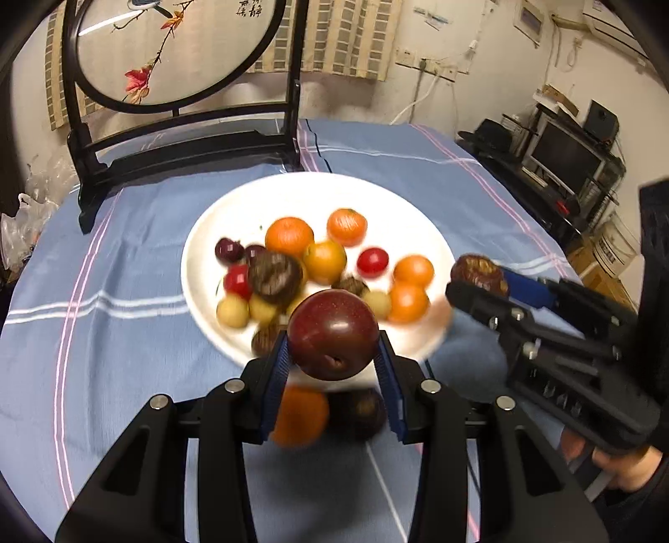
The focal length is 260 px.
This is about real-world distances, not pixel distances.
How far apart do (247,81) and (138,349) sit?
3.266 feet

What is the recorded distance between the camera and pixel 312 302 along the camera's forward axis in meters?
0.11

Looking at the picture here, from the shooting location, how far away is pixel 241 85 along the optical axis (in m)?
0.74

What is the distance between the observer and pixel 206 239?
22.6cm

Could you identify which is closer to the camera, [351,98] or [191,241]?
[191,241]

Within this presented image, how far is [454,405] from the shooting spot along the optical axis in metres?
0.06

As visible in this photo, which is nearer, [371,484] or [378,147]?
[371,484]

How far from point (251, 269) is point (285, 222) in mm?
69

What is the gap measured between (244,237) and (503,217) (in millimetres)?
414

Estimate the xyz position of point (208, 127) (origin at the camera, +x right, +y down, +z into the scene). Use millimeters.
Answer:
(-276, -329, 459)

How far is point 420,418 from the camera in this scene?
6.5 cm

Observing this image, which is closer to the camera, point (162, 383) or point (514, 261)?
point (162, 383)

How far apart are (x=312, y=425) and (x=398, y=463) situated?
78 mm

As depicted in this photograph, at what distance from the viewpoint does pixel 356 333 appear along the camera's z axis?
0.328 ft

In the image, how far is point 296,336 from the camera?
104 millimetres

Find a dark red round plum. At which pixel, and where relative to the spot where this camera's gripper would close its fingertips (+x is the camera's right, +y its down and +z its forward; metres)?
(333, 341), offset (0.001, -0.009, -0.032)

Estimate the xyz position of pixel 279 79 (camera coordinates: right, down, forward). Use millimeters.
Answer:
(-202, -754, 769)

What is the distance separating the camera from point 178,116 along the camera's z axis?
0.26 metres
